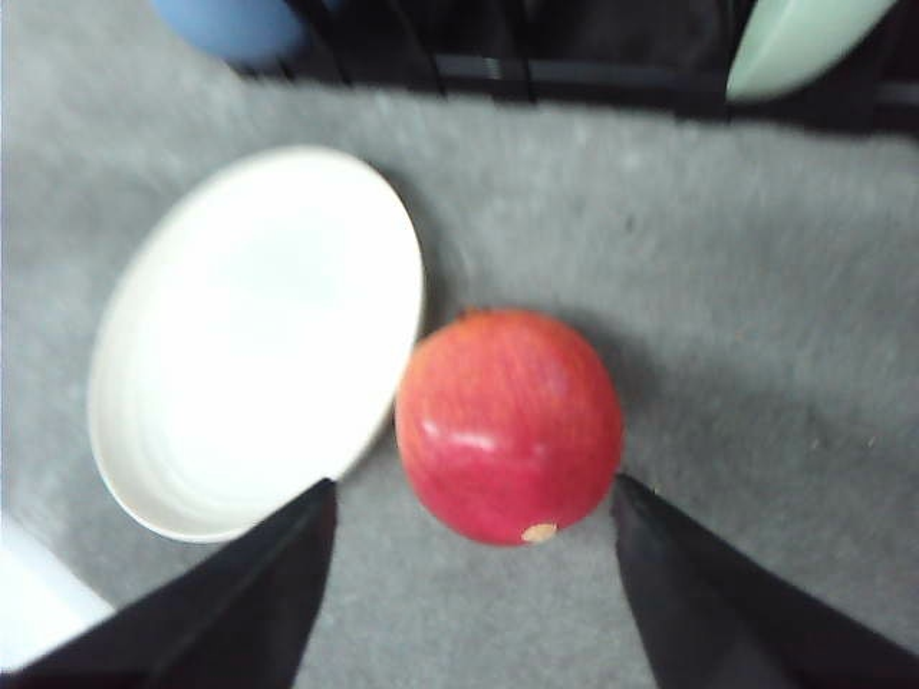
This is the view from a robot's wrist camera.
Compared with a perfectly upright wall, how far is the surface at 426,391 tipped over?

Around 70°

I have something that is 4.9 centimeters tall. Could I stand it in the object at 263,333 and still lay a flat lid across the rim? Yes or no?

No

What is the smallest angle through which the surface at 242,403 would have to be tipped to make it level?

Around 2°

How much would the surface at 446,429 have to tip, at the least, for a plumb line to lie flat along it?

Around 75°

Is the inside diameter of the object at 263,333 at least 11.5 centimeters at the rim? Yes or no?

Yes

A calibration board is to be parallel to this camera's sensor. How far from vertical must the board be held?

Around 57°

